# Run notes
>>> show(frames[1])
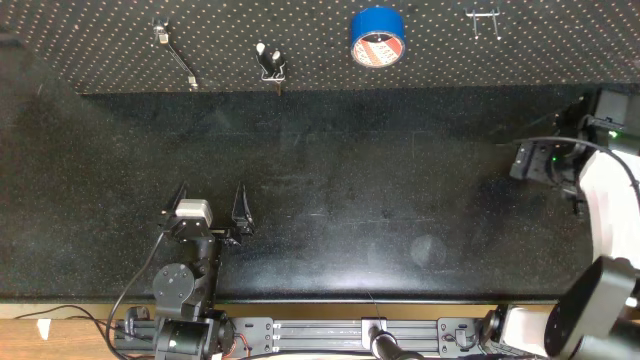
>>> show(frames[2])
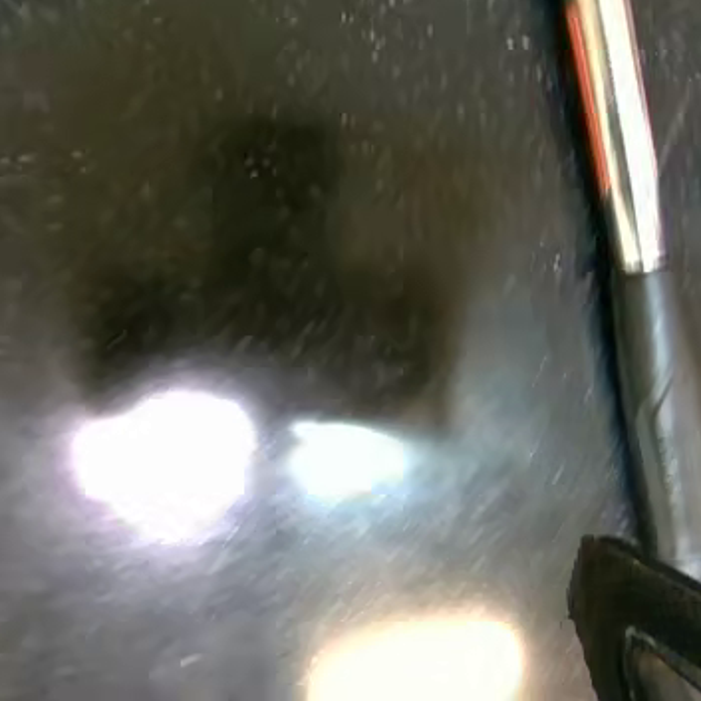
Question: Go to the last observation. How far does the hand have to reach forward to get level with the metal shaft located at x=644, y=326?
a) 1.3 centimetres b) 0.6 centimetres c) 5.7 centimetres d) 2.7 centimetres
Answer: c)

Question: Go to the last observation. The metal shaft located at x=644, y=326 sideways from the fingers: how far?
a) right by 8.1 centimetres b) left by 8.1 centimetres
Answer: a)

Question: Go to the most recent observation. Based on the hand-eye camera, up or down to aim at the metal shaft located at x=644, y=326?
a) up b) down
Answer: a)

